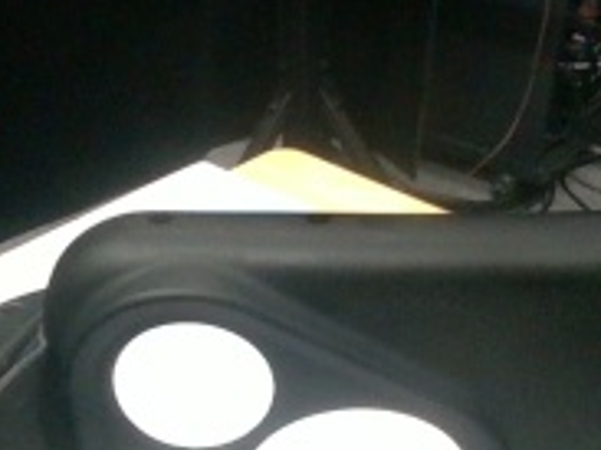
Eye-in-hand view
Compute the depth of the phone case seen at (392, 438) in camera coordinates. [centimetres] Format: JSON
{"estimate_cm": 8.0}

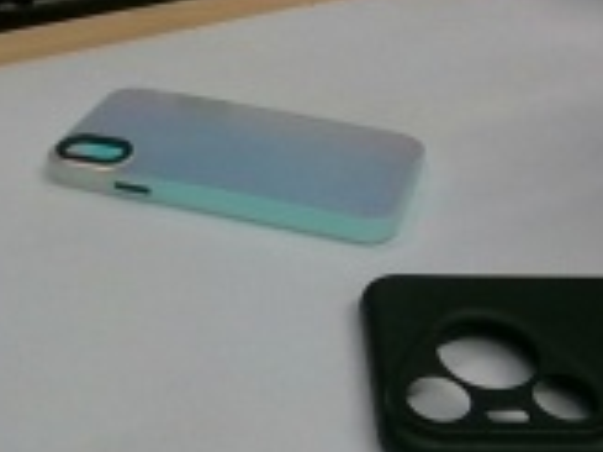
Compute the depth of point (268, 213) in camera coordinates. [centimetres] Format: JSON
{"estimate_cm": 30.4}

